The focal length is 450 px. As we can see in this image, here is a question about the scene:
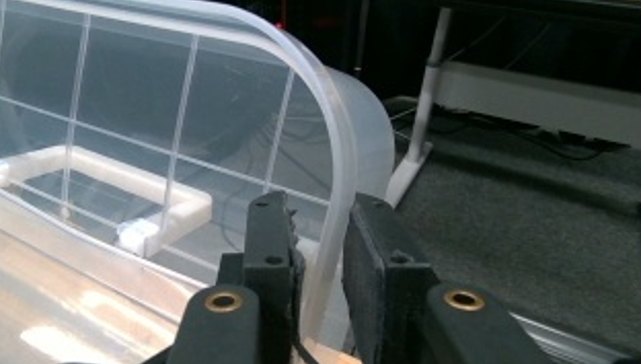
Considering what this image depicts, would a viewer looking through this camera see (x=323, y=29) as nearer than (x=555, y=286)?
No

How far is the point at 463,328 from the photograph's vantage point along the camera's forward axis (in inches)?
2.59

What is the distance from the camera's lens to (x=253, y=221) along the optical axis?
0.093 metres

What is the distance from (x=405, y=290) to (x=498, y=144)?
1827mm

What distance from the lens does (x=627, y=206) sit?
4.969ft

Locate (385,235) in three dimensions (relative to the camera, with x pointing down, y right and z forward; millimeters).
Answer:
(10, 12, 88)

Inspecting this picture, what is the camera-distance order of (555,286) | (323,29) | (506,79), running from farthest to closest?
(323,29) → (506,79) → (555,286)

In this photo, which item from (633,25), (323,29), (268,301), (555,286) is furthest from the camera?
(323,29)

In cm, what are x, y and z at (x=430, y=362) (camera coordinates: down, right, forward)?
(3.0, 1.8, 7.4)

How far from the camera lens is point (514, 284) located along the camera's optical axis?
123.9cm

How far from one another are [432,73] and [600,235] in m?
0.700

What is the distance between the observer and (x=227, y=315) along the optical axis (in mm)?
66

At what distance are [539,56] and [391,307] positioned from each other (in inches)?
67.74

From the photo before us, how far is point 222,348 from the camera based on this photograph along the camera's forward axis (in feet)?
0.194

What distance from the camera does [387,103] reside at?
196.2 cm

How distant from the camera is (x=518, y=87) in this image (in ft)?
4.543

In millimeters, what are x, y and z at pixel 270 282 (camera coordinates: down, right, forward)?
(18, -9, 77)

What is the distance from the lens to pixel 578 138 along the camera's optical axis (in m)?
1.753

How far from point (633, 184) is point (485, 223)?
59.1 centimetres

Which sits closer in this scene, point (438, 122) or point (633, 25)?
point (633, 25)

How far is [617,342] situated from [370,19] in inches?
51.62

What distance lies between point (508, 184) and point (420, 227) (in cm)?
40.6

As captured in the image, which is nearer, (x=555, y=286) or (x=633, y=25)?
(x=633, y=25)
